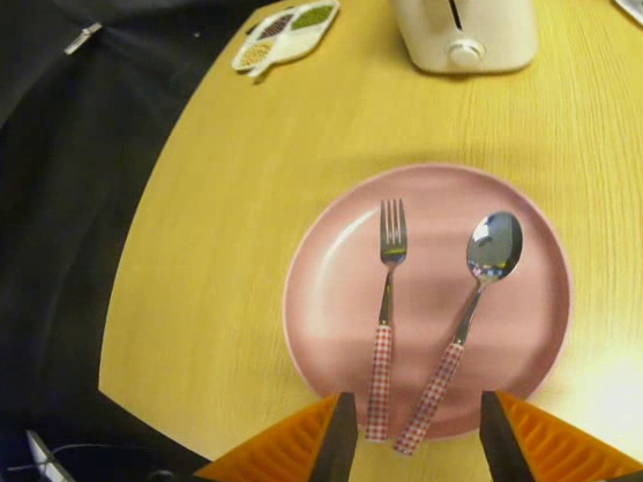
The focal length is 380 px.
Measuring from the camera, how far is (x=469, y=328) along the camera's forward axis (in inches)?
9.16

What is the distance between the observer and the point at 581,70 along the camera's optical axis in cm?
26.5

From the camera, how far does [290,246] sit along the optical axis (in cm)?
34.9

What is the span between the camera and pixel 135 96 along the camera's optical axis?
0.859m

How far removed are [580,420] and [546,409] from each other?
0.026 meters

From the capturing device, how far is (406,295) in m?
0.266

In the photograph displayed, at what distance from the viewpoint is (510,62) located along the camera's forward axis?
28.5 cm

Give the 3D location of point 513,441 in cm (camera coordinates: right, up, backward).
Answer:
(5.5, -7.2, -9.0)

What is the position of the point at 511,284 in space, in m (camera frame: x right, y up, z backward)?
(0.126, -0.033, -0.229)

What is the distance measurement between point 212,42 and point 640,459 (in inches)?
45.22

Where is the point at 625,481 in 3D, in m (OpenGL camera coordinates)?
(0.064, -0.065, -0.048)

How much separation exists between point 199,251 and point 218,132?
7.94 inches

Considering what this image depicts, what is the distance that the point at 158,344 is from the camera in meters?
0.403

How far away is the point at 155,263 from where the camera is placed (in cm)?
45.7

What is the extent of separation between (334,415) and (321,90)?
0.409m

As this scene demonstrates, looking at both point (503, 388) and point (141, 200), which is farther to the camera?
point (141, 200)

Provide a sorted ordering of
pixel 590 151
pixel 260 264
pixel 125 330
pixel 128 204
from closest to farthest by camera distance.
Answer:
1. pixel 590 151
2. pixel 260 264
3. pixel 125 330
4. pixel 128 204

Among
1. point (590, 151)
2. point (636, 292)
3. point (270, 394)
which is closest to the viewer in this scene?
point (636, 292)

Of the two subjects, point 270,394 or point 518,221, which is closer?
point 518,221

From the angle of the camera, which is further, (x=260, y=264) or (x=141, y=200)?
(x=141, y=200)

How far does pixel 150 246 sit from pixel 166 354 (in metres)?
0.169

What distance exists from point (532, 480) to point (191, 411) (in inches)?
14.37

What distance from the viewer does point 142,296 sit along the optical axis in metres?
0.451
